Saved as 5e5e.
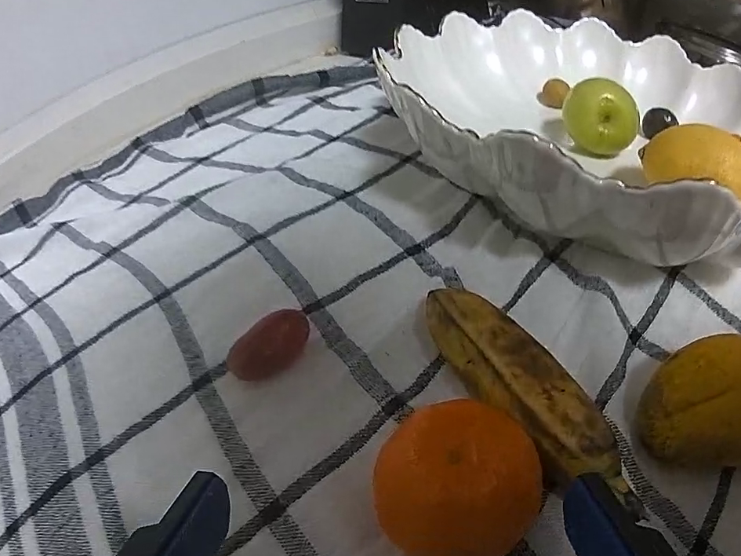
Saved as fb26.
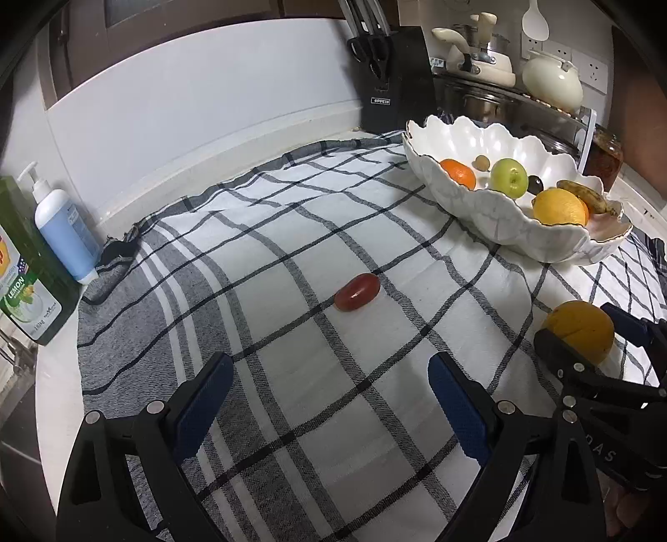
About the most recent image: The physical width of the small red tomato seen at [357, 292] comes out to 1.9 cm.
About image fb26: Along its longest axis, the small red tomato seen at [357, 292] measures 3.5 cm.
